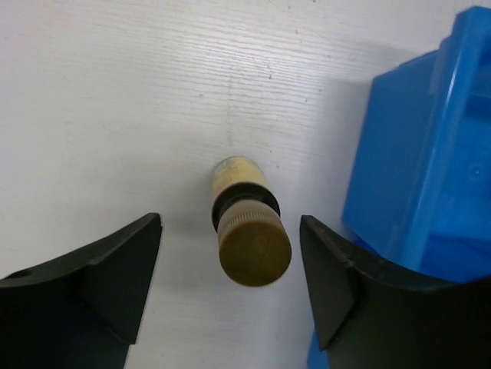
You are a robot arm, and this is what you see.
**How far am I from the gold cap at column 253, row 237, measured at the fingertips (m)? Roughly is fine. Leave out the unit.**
0.04

